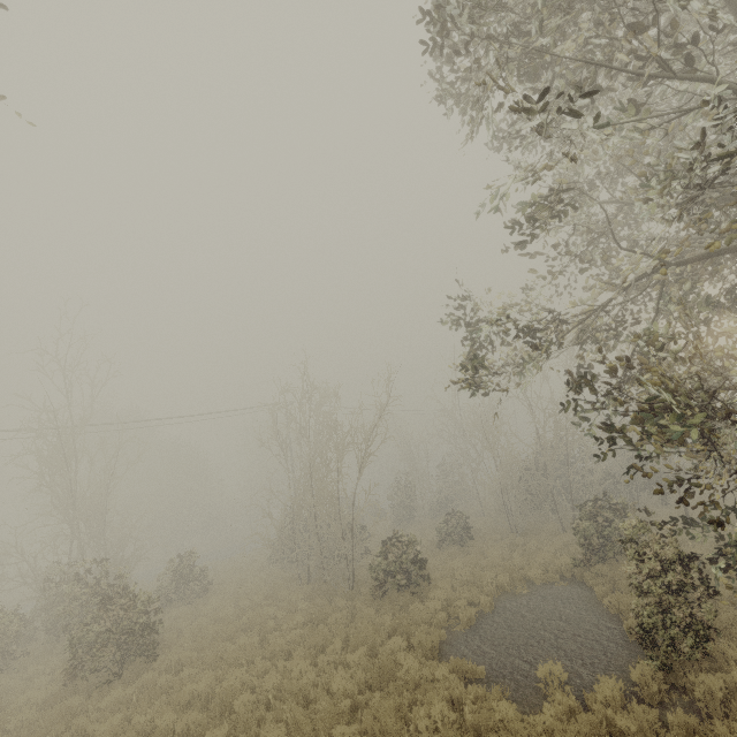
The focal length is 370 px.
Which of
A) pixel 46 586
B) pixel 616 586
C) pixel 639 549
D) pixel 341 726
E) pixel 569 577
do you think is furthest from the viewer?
pixel 46 586

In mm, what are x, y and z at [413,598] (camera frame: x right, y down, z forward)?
(1722, 8699, 13953)

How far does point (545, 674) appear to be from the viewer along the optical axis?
8.02 m

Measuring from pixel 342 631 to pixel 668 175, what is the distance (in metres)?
14.4

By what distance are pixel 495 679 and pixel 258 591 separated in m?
14.2

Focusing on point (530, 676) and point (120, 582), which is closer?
point (530, 676)

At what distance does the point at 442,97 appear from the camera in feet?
20.6

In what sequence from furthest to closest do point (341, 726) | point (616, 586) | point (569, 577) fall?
point (569, 577)
point (616, 586)
point (341, 726)

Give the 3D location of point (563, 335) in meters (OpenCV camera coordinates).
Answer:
(4.25, -0.71, 8.02)

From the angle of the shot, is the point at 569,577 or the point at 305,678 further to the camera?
the point at 569,577

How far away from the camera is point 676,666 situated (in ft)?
24.7

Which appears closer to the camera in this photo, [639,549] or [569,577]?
[639,549]

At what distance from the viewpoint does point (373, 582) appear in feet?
53.8

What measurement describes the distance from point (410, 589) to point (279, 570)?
10838 millimetres

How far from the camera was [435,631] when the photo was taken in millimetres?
10484

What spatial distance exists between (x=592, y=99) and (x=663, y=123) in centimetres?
110

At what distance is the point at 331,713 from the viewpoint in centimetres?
787

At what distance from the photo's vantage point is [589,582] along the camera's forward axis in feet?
43.2

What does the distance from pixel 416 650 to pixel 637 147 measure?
46.7 feet

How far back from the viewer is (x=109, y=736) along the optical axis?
8.48 meters

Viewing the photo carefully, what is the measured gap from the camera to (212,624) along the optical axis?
1477cm

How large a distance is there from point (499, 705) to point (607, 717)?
6.23ft

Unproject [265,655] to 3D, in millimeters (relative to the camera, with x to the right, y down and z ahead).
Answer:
(-3404, 9490, 12172)
